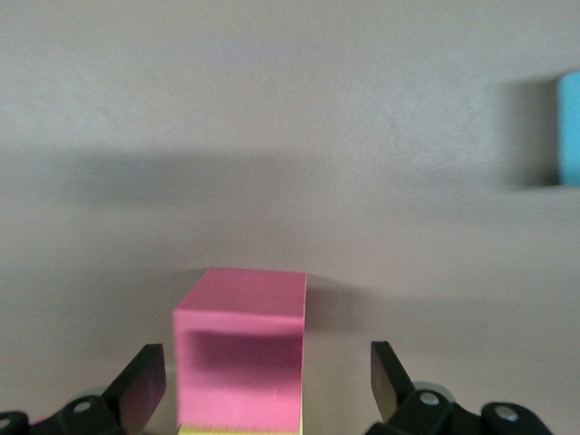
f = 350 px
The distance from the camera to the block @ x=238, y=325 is 6 inches.
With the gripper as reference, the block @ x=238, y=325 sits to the left.
